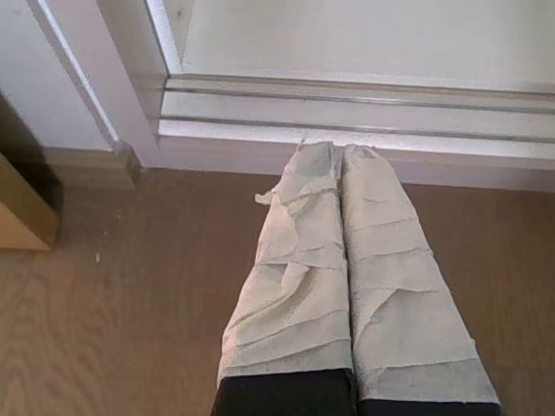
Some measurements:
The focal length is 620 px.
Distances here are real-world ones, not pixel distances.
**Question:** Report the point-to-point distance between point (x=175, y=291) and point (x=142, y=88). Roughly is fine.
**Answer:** 243 mm

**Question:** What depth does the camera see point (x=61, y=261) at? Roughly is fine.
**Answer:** 752 mm

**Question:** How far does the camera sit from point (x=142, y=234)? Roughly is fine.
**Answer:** 764 mm

